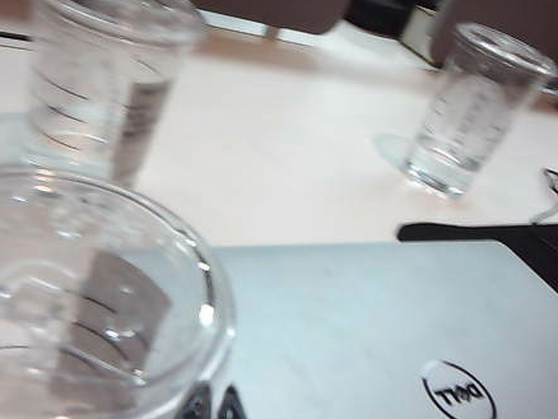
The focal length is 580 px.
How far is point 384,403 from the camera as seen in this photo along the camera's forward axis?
277mm

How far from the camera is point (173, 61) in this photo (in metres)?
0.301

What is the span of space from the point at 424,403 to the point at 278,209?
0.609 ft

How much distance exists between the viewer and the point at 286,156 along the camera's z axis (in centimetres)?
51.0

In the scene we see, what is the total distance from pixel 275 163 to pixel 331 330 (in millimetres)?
214

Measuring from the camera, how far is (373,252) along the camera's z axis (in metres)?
0.381

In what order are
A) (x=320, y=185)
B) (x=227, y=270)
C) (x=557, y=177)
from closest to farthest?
(x=227, y=270) → (x=320, y=185) → (x=557, y=177)

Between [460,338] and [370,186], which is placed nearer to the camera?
[460,338]

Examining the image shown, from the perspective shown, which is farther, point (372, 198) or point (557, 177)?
point (557, 177)

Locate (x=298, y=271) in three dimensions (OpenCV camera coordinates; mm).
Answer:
(11, 36, 336)

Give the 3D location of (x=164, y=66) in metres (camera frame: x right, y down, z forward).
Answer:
(-0.059, -0.074, 0.297)

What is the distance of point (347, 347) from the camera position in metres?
0.299

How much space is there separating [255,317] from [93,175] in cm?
12.4

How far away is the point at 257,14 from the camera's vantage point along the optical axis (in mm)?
743

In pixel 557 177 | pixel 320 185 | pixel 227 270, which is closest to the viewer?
pixel 227 270

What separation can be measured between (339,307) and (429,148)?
274 mm

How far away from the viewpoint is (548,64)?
505 mm

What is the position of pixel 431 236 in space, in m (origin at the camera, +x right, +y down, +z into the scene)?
(0.123, 0.021, 0.471)

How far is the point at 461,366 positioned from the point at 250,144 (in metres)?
0.262

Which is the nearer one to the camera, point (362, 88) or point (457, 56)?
point (457, 56)

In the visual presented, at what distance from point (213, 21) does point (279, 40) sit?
0.105m

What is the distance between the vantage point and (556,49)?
1.092m

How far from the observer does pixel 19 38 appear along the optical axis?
502 mm
